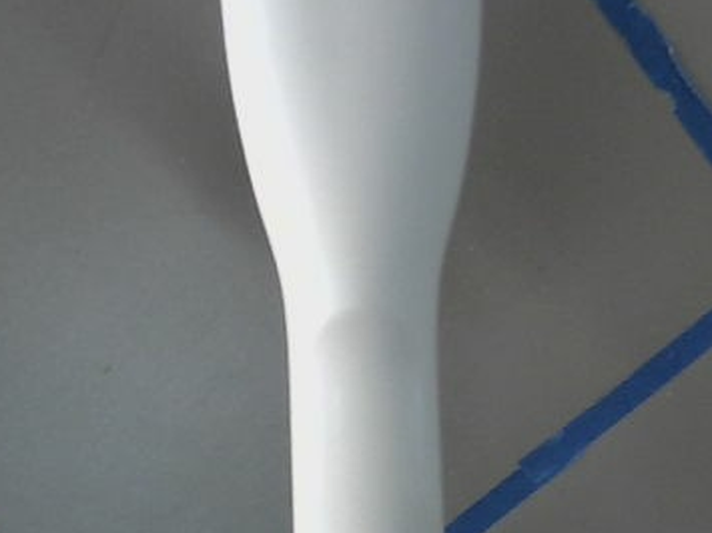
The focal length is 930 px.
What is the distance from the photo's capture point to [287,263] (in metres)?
0.148

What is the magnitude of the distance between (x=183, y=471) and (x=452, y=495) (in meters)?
0.082

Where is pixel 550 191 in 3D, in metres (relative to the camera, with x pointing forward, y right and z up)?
(0.266, 0.054, 0.021)

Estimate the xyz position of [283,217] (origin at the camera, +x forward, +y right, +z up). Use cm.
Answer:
(14.7, -1.1, 0.8)

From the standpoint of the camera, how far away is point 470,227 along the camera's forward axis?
0.265 m

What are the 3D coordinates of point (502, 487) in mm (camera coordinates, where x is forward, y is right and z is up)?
(282, 45, -68)

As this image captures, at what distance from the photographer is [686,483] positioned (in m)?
0.289

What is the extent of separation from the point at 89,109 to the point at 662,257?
166 millimetres

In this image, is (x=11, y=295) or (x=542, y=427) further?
(x=542, y=427)

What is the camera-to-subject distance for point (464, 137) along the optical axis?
15.3 centimetres

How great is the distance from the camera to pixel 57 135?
0.246 metres

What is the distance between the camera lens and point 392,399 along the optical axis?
0.459ft

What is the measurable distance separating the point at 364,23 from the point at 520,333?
15.0 cm

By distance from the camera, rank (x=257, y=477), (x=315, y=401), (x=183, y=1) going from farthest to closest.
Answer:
1. (x=257, y=477)
2. (x=183, y=1)
3. (x=315, y=401)

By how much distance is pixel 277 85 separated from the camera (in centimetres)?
14.5

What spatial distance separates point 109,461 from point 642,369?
161 millimetres

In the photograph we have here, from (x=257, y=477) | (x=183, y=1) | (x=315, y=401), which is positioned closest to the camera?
(x=315, y=401)

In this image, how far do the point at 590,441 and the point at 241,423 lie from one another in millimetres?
106

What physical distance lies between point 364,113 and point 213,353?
137 mm

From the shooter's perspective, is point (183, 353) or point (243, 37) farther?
point (183, 353)

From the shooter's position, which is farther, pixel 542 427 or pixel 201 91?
pixel 542 427

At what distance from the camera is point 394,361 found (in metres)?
0.141

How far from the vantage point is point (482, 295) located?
0.269 m
